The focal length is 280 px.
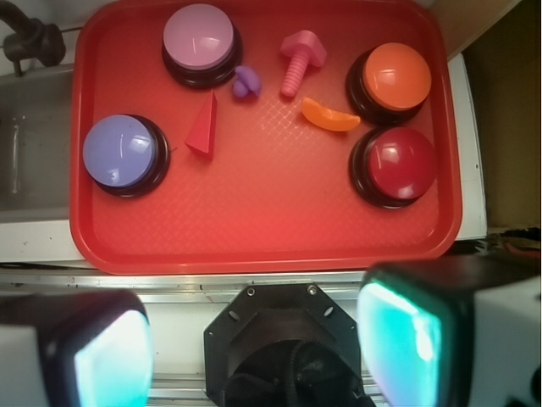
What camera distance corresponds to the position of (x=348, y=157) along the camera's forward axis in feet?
0.981

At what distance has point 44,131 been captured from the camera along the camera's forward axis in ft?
1.037

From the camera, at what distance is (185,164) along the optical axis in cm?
29.9

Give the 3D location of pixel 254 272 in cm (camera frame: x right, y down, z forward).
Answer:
(-0.3, 6.7, 28.8)

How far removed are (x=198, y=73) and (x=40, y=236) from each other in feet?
0.854

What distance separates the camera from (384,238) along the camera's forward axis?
0.296 metres

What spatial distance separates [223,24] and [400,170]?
0.228 metres

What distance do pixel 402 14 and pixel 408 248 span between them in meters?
0.267

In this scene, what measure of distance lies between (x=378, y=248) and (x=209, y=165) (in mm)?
201

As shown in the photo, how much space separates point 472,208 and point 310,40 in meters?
0.262

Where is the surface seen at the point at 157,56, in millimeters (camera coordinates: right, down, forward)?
(-112, -170, 305)

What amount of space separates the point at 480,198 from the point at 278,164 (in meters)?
0.243

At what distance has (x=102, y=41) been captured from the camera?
307 mm

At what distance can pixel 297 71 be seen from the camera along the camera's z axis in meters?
0.286

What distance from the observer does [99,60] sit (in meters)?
0.306

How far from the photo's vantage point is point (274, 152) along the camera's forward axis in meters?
0.300

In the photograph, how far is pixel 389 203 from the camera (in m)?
0.283

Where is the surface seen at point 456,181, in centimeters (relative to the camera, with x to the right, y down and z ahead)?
(21.2, -2.8, 28.6)
